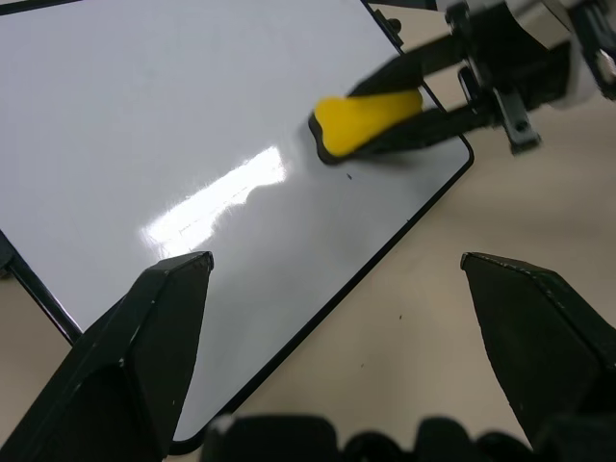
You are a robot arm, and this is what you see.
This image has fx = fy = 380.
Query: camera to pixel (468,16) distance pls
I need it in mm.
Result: Maybe 179 mm.
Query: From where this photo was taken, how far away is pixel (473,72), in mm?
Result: 189 mm from the camera.
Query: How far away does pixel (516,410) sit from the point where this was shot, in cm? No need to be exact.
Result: Maybe 8 cm.
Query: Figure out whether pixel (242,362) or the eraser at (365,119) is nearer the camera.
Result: Pixel (242,362) is closer to the camera.
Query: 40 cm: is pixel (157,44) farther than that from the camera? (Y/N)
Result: N
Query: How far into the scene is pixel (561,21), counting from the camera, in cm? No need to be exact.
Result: Estimated at 15 cm.
